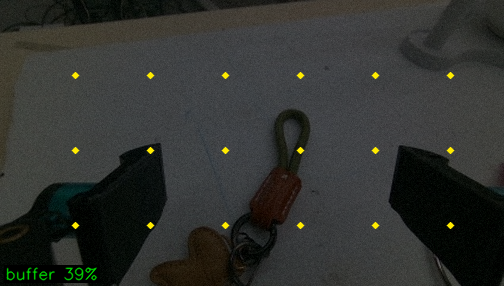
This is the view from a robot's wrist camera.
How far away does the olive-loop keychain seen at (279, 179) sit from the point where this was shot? Around 167 mm
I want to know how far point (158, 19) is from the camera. Around 319 mm
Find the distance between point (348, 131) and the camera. Around 215 mm
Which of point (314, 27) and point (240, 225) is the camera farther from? Point (314, 27)
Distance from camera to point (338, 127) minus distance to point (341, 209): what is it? Around 44 mm
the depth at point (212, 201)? Around 169 mm
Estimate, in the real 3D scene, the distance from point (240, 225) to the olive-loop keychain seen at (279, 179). Around 38 mm
